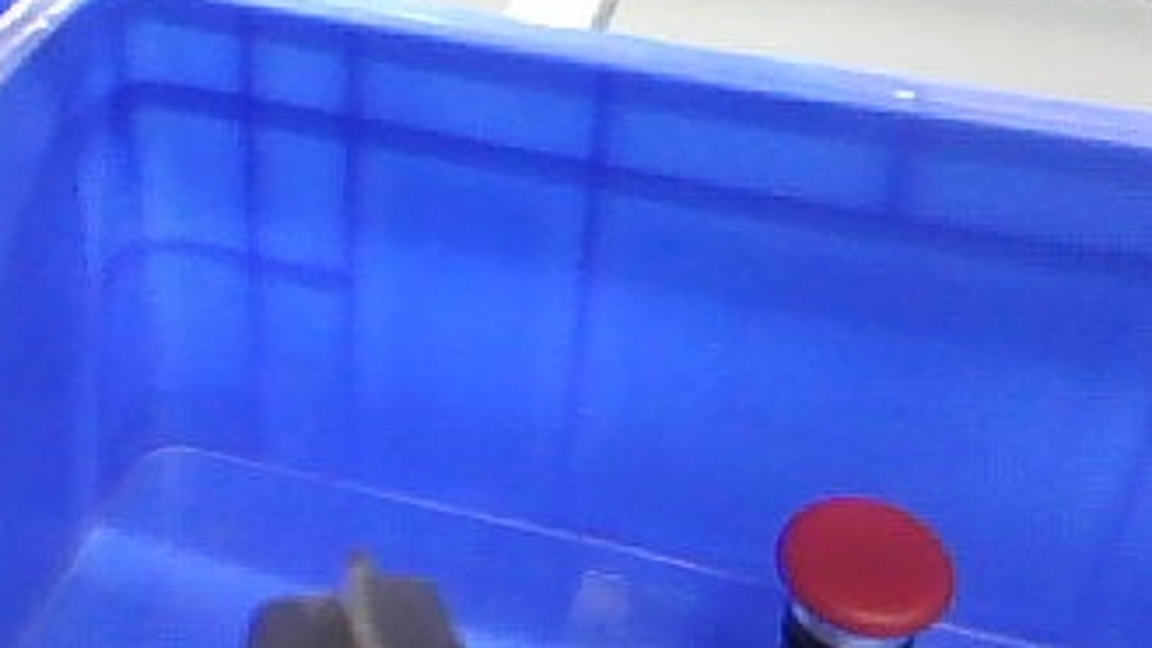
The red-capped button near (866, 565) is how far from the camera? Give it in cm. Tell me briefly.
The camera is separated from the red-capped button near (866, 565) by 38 cm.
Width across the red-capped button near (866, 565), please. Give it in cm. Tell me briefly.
The span of the red-capped button near (866, 565) from edge to edge is 4 cm.
